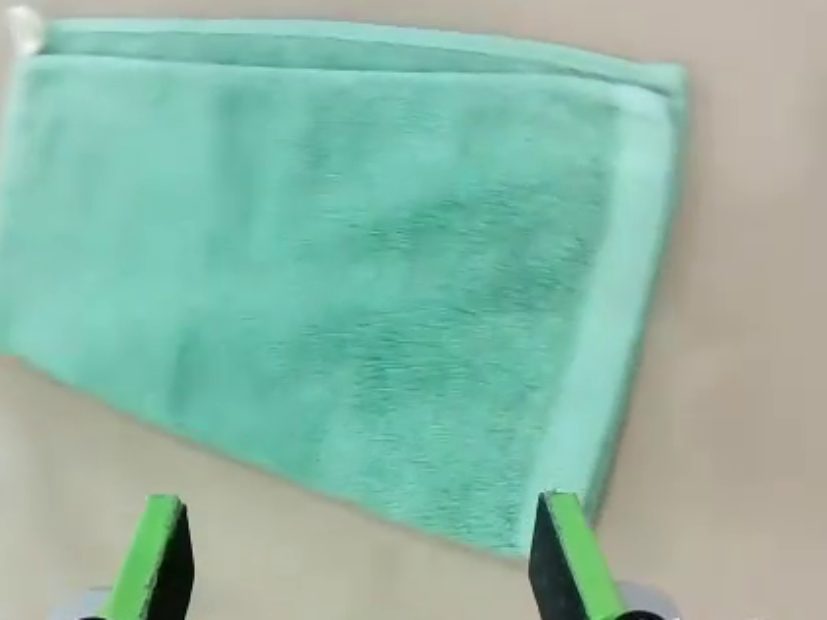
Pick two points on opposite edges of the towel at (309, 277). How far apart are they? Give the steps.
Real span ≈ 18.6 cm
Opposite edges: (263, 464), (371, 26)
Span in pixels = √((371 - 263)² + (464 - 26)²) = 451 px
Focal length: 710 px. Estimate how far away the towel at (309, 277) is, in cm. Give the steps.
Depth = focal length · real span / span in pixels = 710 · 18.6 / 451 = 29.3 cm
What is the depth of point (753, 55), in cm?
19.5
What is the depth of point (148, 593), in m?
0.114
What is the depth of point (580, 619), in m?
0.109
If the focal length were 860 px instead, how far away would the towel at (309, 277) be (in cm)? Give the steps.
Depth = focal length · real span / span in pixels = 860 · 18.6 / 451 = 35.5 cm
